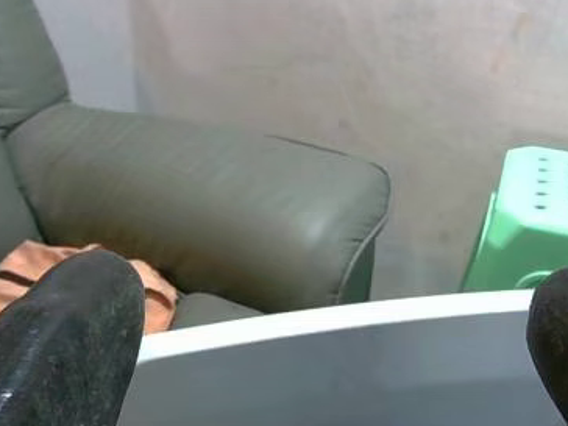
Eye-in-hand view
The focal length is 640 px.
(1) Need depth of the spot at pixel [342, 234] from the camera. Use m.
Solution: 0.795 m.
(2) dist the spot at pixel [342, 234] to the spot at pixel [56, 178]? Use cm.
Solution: 44.4 cm.
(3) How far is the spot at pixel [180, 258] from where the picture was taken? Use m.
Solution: 0.854 m.
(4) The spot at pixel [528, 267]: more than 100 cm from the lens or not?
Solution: No.
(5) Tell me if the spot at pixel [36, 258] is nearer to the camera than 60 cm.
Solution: No.
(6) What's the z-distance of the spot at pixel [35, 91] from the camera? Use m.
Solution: 1.024 m.
